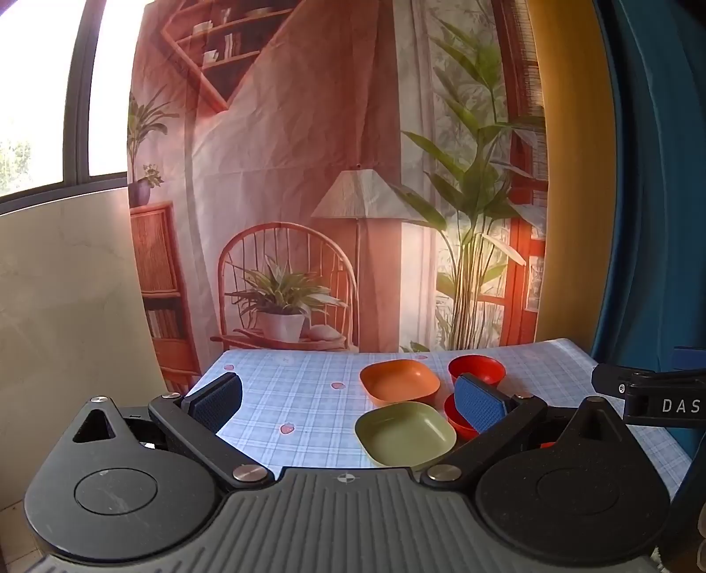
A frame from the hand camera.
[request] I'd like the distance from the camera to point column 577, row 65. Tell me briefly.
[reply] In this image, the depth of point column 577, row 65 is roughly 21.1 in.
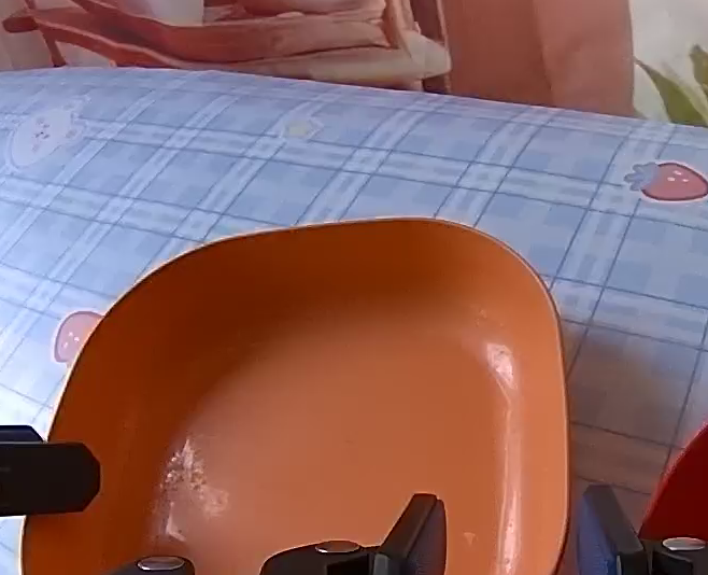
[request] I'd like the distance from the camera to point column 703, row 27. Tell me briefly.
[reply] In this image, the depth of point column 703, row 27 is roughly 13.5 in.
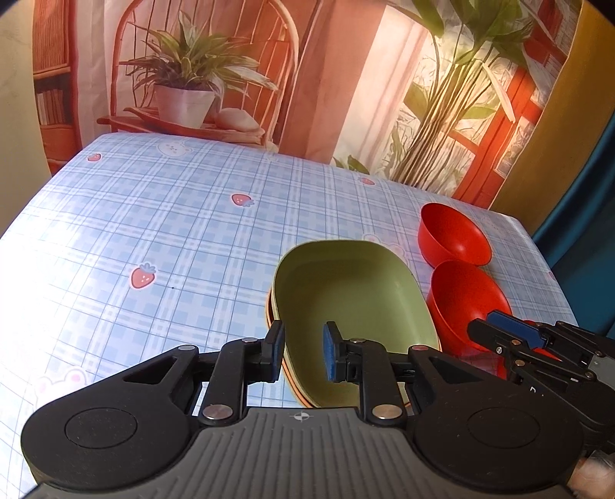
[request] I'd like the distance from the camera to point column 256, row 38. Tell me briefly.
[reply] In this image, the depth of point column 256, row 38 is roughly 14.6 in.
